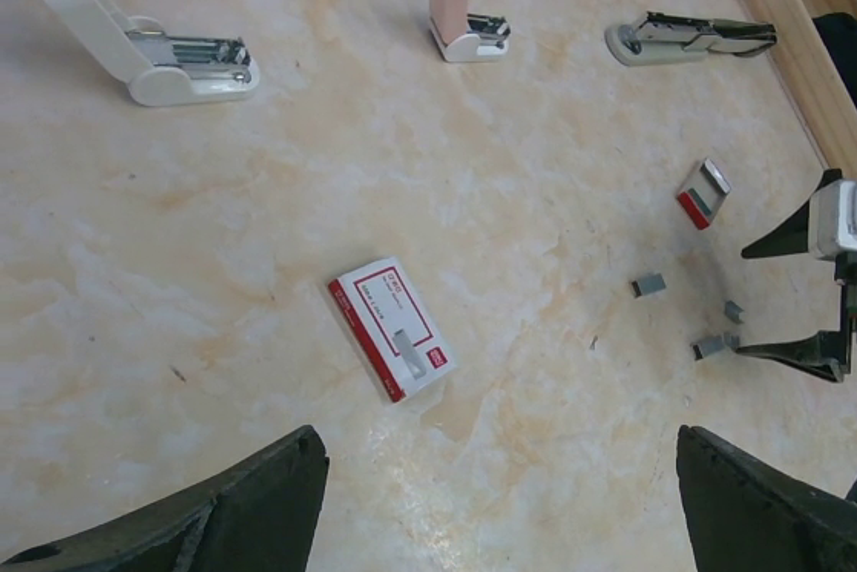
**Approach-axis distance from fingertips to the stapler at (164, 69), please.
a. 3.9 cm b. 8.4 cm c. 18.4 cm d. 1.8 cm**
c

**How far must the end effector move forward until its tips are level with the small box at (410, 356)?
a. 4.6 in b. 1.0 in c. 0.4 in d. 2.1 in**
a

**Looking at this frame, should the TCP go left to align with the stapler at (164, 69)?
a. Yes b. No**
a

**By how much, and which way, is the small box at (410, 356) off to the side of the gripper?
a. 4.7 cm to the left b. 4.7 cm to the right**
a

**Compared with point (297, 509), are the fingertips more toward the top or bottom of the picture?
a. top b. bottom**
a

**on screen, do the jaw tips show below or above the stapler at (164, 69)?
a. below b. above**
a

